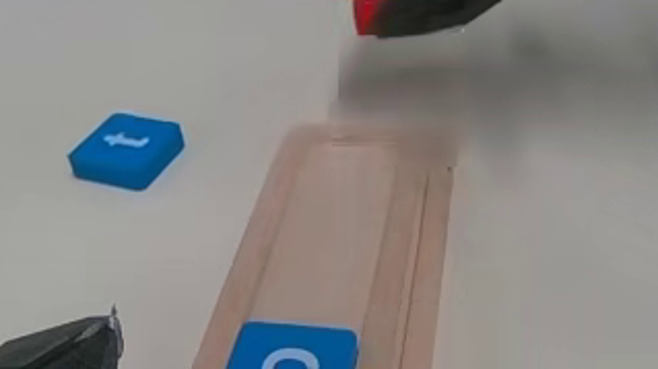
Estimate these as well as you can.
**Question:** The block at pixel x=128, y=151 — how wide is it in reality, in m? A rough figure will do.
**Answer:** Around 0.04 m across.

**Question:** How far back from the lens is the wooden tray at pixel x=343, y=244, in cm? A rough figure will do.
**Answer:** 27 cm.

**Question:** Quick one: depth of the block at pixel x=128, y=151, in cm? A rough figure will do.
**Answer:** Looks like 31 cm.

